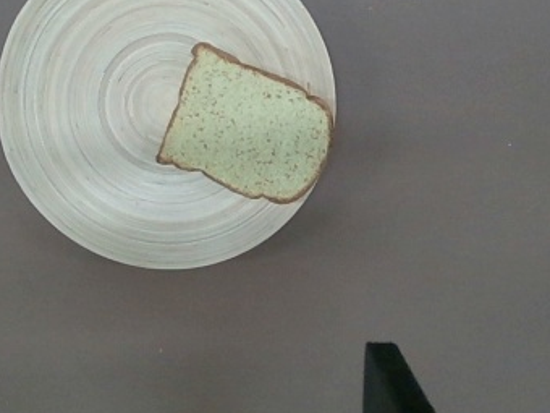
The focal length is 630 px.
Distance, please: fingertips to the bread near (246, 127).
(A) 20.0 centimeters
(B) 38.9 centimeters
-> B
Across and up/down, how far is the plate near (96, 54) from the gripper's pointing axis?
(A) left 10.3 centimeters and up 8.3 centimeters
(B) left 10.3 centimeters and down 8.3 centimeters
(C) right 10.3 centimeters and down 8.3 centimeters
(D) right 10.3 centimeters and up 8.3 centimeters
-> A
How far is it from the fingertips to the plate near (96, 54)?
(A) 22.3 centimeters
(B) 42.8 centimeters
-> B
